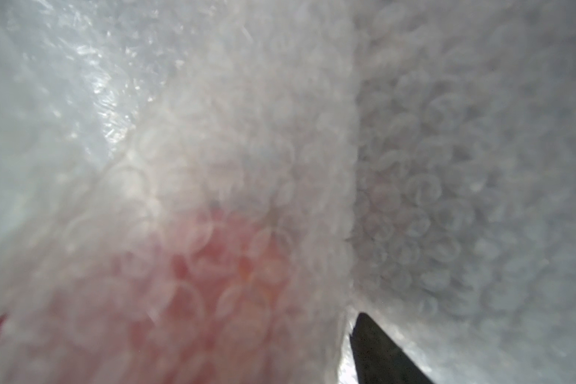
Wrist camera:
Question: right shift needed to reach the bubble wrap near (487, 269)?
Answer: Yes.

